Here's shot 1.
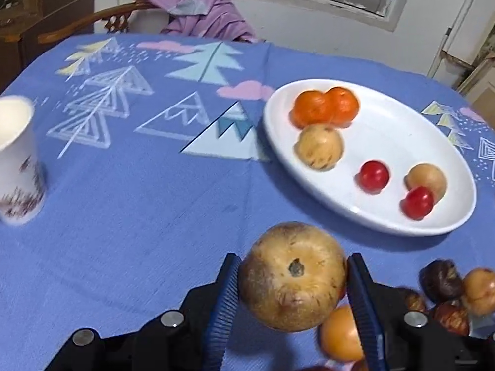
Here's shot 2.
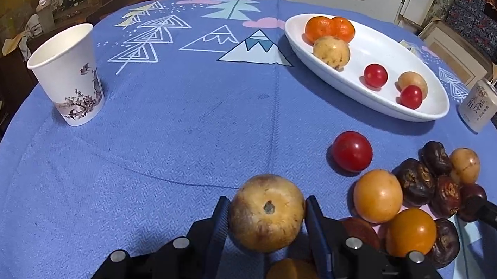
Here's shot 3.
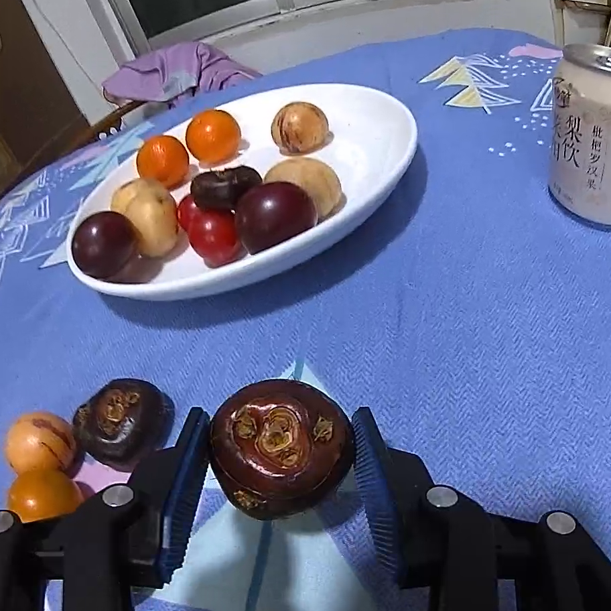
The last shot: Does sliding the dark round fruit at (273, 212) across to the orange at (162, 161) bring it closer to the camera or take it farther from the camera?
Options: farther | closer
farther
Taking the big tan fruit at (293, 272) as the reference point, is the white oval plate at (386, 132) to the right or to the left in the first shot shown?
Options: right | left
right
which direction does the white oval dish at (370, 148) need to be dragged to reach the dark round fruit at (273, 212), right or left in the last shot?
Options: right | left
left
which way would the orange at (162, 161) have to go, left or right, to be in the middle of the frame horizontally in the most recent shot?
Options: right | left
right
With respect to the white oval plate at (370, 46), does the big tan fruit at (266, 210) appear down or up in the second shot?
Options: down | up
down
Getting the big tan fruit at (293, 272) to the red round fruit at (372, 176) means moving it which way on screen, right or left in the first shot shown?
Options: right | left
right
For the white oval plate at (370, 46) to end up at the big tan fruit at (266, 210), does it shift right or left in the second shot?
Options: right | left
left
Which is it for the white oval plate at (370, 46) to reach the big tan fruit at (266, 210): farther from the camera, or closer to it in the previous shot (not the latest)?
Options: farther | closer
closer
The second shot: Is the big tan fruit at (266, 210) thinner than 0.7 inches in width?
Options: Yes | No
No
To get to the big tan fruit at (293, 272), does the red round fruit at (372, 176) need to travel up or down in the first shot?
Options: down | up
down
